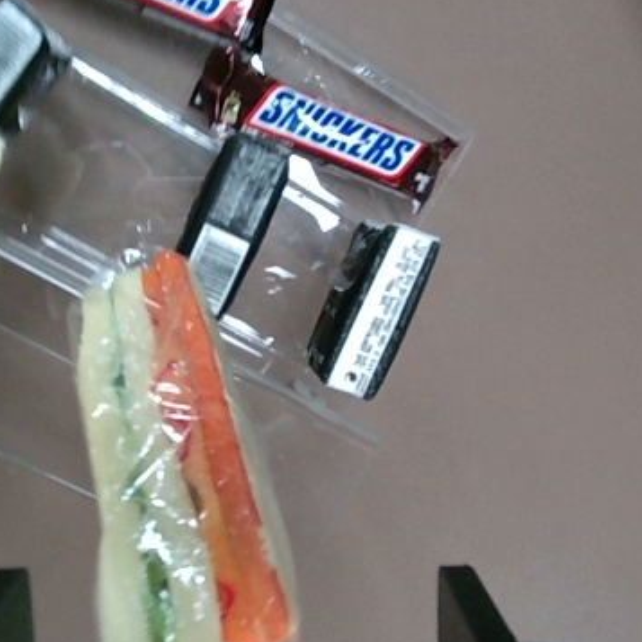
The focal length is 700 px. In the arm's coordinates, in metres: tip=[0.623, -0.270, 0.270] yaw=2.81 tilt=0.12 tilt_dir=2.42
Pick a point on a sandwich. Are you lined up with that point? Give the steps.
Sandwich: at (178, 479)
Where the gripper would land: (232, 478)
Error right in the image ≈ -0.017 m
Error up in the image ≈ 0.000 m
Image right, in the arm's axes = (cos(yaw), sin(yaw)) = (cos(2.81), sin(2.81)) = (-0.946, 0.326)
Image up, in the arm's axes = (-sin(yaw), cos(yaw)) = (-0.326, -0.946)
Move = error right × image right + error up × image up = -0.017 × (-0.946, 0.326) + 0.000 × (-0.326, -0.946) = (0.016, -0.006) m
New position = tip + move = (0.623, -0.270) + (0.016, -0.006) = (0.639, -0.276) m
Distance to move = √(0.016² + (-0.006)²) = 0.017 m
Lined up (within 0.02 m)? 0.017 < 0.02, so yes
